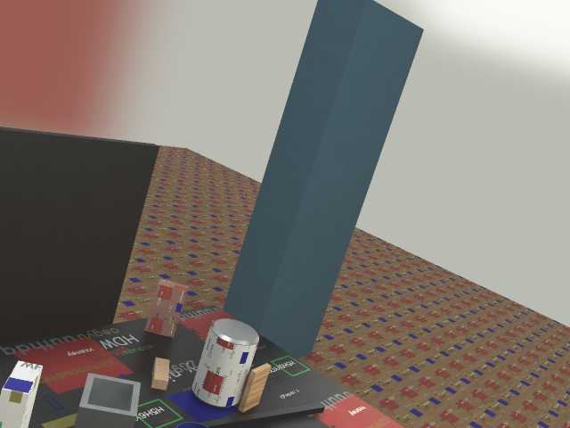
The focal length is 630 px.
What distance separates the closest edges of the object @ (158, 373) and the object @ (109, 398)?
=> Approx. 64 mm.
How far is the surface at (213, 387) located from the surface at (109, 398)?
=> Approx. 147 mm.
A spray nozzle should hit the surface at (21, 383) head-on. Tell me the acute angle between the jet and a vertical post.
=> Approx. 0°.
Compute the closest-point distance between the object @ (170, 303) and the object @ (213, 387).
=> Approx. 129 mm.
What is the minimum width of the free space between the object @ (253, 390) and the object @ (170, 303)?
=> Approx. 198 mm.
